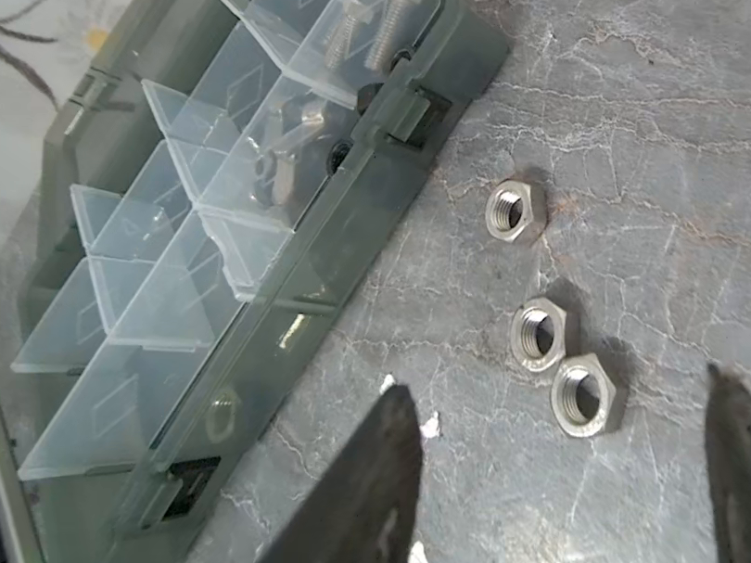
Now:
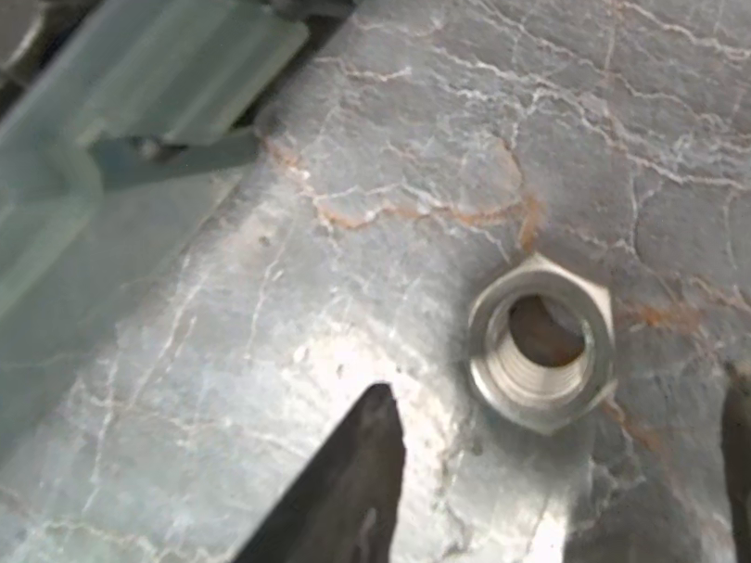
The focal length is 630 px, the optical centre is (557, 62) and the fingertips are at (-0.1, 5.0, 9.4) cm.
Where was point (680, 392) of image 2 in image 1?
[571, 236]
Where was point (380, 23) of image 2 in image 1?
[470, 120]
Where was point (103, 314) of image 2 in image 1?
[376, 236]
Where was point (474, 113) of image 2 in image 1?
[499, 144]
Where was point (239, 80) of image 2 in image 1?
[411, 117]
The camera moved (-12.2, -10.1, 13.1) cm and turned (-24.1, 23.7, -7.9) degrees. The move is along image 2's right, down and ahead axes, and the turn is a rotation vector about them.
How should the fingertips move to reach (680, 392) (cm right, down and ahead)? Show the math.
Same point in image 1: (571, 236)
Lens distortion: small
Corrected for the turn = (571, 236) rotated by (24.1, -23.7, 7.9) degrees = (290, -53)
Shift in y = -53 - 392 = -445 px
Pixels from centre = -53 - 62 = -115 px
Depth = (focal length * move down - pixels from centre * move ahead) / shift = (630 * (-10.1) - (-115) * 13.1) / (-445) = (-6363 - (-1506.5)) / (-445) = -4856.5 / (-445) = 10.9 cm
Right of the camera ~ 2.1 cm
Down from the camera ~ 5.4 cm
Offset = (right, down, depth) - fingertips = (2.1, 5.4, 10.9) - (-0.1, 5.0, 9.4) = (2.2, 0.4, 1.5) cm
Between the fingers? maybe
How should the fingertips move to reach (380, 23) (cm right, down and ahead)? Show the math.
Same point in image 1: (470, 120)
Lens distortion: small
Corrected for the turn = (470, 120) rotated by (24.1, -23.7, 7.9) degrees = (162, -208)
Shift in y = -208 - 23 = -231 px
Pixels from centre = -208 - 62 = -270 px
Depth = (focal length * move down - pixels from centre * move ahead) / shift = (630 * (-10.1) - (-270) * 13.1) / (-231) = (-6363 - (-3537)) / (-231) = -2826 / (-231) = 12.2 cm
Right of the camera = (x - centre x) * depth / focal length = (380 - 557) * 12.2 / 630 = -3.4 cm
Down from the camera = (y - centre y) * depth / focal length = (23 - 62) * 12.2 / 630 = -0.8 cm
Offset = (right, down, depth) - fingertips = (-3.4, -0.8, 12.2) - (-0.1, 5.0, 9.4) = (-3.3, -5.8, 2.8) cm
Between the fingers? no
